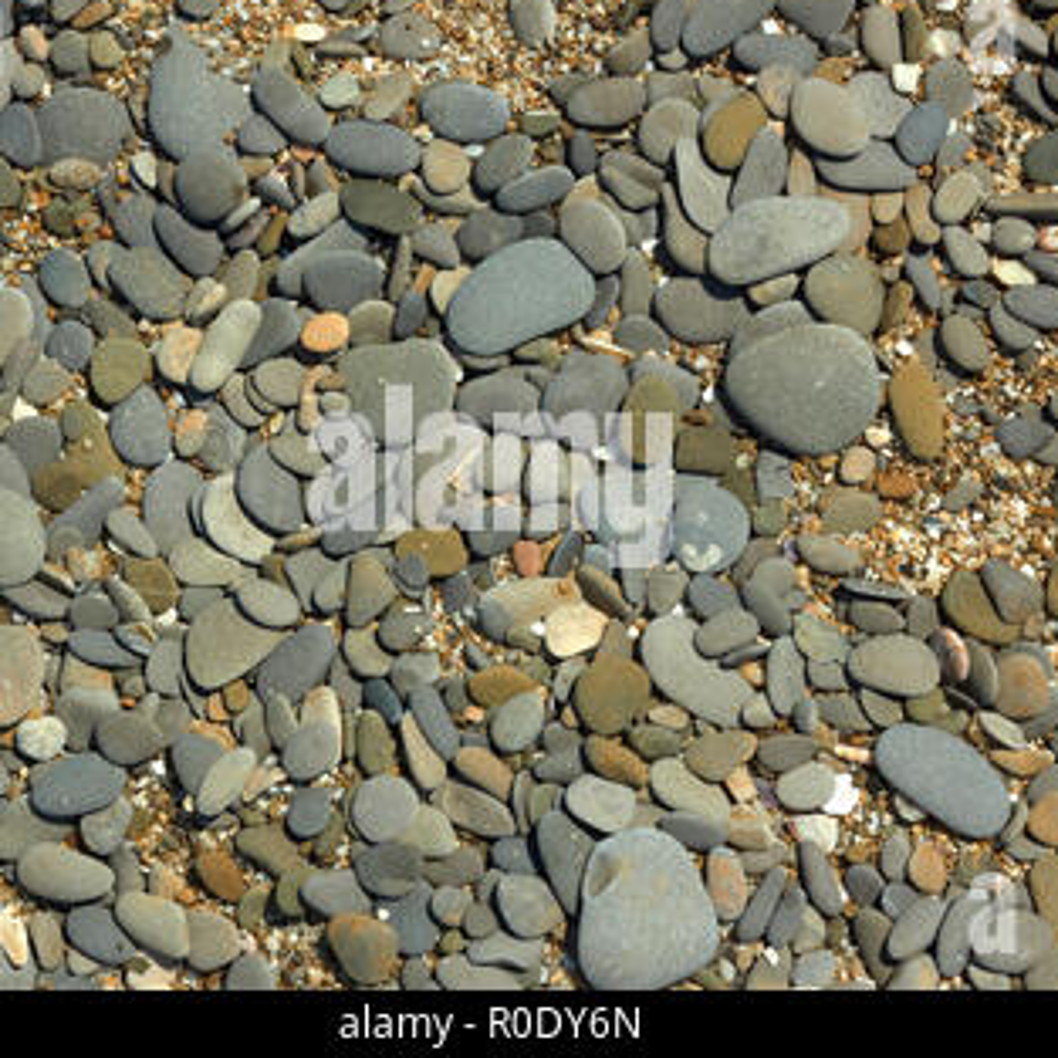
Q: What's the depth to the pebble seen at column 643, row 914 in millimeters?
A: approx. 925 mm
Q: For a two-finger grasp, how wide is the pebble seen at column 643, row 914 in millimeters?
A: approx. 54 mm
